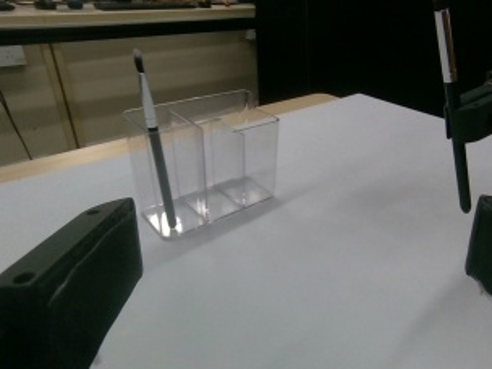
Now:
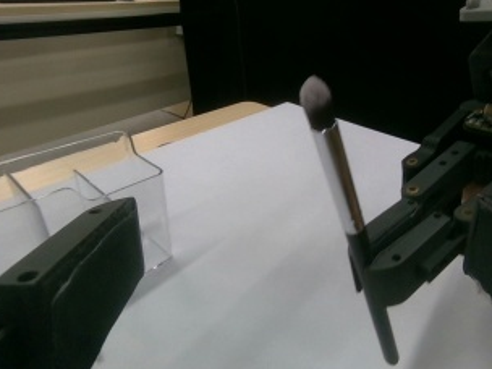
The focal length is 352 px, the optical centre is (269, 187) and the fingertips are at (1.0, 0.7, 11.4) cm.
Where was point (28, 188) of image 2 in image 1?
[189, 118]
